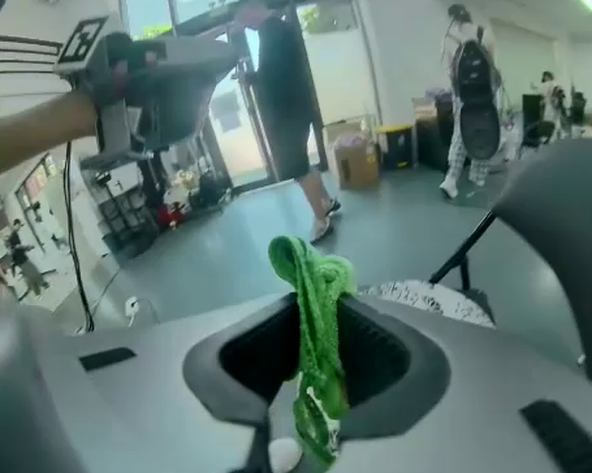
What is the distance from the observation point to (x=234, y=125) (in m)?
2.457

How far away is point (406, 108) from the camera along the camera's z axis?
203.8cm

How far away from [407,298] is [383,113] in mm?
2788

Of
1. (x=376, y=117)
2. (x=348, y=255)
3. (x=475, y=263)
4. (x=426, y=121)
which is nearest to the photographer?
(x=475, y=263)

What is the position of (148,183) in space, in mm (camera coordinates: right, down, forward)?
(-2095, -653, 2410)

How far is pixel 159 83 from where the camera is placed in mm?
130

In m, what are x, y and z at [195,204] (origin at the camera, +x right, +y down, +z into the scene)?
(-1.382, -0.398, 2.564)

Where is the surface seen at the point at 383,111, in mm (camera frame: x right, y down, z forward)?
(1218, -1752, 2225)

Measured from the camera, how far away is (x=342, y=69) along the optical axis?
2011 mm

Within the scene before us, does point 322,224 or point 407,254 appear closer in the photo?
point 407,254

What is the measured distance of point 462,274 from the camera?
400 millimetres

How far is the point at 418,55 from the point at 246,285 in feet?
10.812

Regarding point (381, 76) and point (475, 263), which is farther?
point (381, 76)

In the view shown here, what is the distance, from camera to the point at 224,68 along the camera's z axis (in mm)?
146

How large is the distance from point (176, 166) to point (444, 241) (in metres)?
2.897

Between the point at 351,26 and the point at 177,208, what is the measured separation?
11.493 ft

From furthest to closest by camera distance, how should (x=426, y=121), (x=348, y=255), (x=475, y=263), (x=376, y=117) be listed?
1. (x=376, y=117)
2. (x=426, y=121)
3. (x=348, y=255)
4. (x=475, y=263)

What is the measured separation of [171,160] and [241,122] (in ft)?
3.525

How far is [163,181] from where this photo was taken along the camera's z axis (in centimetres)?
238.6

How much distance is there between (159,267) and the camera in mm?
1811

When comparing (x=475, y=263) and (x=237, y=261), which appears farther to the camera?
(x=237, y=261)

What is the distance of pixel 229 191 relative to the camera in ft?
9.246

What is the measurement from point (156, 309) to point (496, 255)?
2223mm
